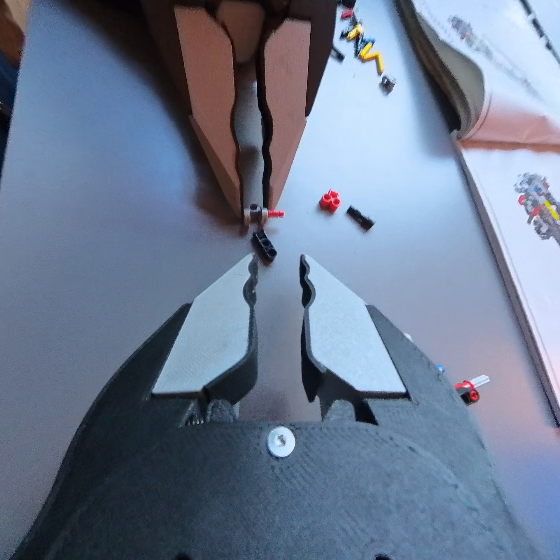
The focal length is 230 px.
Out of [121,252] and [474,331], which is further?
[474,331]

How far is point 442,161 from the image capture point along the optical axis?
0.227 m

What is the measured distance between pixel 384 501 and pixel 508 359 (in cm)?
21.3

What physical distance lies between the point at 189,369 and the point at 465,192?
27.6 cm

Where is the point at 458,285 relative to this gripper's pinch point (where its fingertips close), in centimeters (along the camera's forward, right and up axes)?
(4.0, 14.7, -1.9)

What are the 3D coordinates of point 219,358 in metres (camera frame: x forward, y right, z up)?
(0.072, -0.019, -0.024)

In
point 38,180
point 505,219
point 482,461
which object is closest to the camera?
point 482,461

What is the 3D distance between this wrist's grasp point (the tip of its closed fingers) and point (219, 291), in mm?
60

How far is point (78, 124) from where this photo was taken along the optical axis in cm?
16.6

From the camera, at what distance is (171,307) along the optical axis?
0.481 feet

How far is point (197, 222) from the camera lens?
0.165 m

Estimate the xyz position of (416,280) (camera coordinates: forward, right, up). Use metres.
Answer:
(0.186, 0.108, 0.000)

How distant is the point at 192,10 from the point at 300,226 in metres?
0.124

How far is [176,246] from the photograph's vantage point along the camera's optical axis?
0.516ft

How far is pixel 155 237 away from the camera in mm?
156

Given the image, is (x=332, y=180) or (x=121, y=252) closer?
(x=121, y=252)

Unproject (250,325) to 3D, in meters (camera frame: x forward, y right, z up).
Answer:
(0.084, -0.011, -0.016)

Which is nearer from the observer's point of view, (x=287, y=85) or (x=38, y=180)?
(x=287, y=85)

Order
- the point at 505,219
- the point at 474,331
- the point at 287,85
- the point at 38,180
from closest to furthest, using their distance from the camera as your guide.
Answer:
the point at 287,85 → the point at 38,180 → the point at 474,331 → the point at 505,219

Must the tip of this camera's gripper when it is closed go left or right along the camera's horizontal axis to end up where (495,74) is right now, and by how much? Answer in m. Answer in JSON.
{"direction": "right", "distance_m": 0.210}

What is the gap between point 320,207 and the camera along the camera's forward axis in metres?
0.187

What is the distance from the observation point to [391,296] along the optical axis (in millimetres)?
178

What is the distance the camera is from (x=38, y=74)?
17.0 cm

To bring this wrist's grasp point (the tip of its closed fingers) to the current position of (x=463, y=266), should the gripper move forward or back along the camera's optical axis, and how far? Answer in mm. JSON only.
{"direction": "forward", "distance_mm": 46}

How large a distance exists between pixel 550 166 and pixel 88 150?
42.9 centimetres

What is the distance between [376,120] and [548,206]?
0.621ft

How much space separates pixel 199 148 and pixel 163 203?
54 mm
